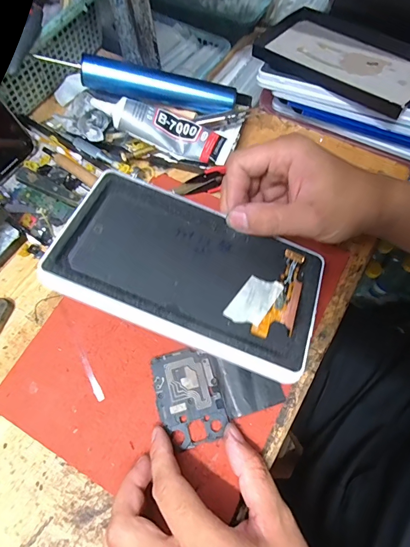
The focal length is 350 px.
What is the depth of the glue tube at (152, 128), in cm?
34.7
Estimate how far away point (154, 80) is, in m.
0.348
